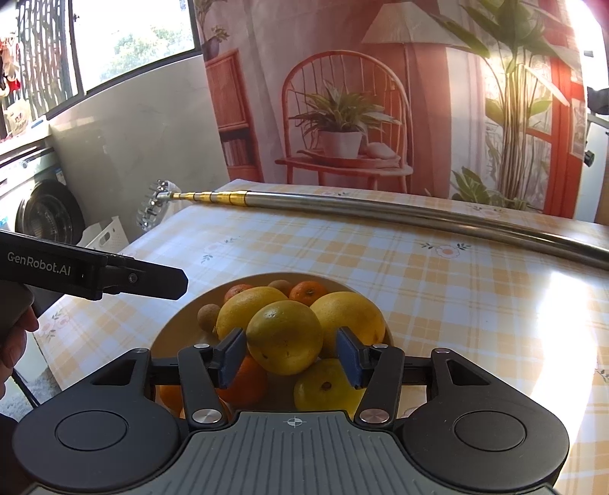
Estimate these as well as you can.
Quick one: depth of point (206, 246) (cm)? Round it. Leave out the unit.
42
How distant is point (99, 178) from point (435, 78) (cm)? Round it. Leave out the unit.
151
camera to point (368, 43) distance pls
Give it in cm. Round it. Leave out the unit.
56
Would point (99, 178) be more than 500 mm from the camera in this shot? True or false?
True
